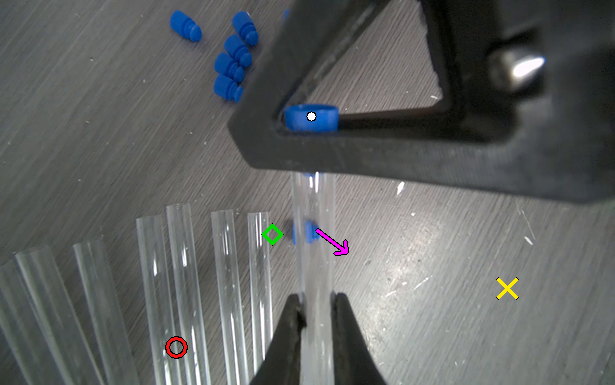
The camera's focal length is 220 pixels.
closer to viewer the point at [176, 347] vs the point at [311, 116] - The point at [311, 116].
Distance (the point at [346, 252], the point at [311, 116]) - 13.0 cm.
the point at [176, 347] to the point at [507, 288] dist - 26.5 cm.
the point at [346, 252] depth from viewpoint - 17.2 cm.
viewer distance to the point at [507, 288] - 17.6 cm.
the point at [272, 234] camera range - 17.0 cm.
